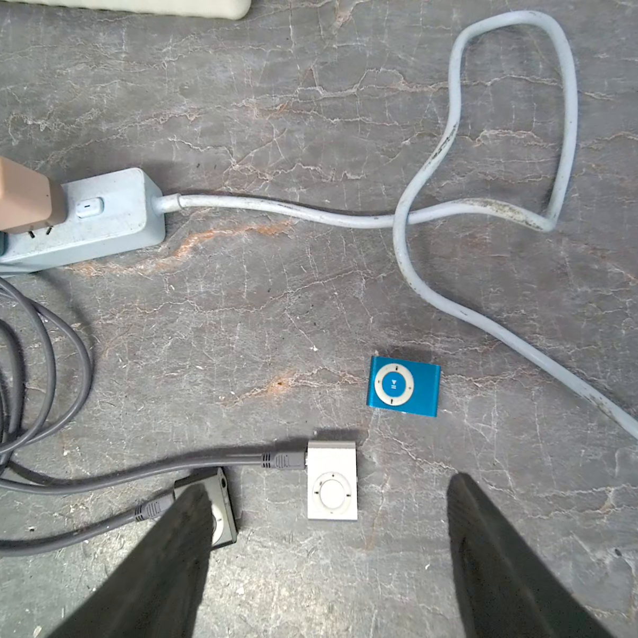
> Along the line the hand is pointing, how far ahead of the fingertips does the tan charger lie? Answer in inches. Answer in JSON.
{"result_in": 5.4}
> Along the line the hand is pointing, how far ahead of the fingertips does the power strip at pixel <112, 222> lie? Answer in inches. Answer in JSON.
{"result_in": 6.6}
> With respect to the gripper, is the tan charger located on the left or on the right? Answer in JSON.
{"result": "left"}
> From the wrist cam's point of view, where is the power strip at pixel <112, 222> relative to the gripper's aim, horizontally and vertically? Answer in inches. Answer in JSON. Count left and up as positive.
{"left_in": 5.5, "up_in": 1.2}
> Up or down, and how much, to bring the fingers in line with the tan charger in the wrist camera picture? Answer in inches. Answer in JSON. Count up as positive.
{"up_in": 2.0}
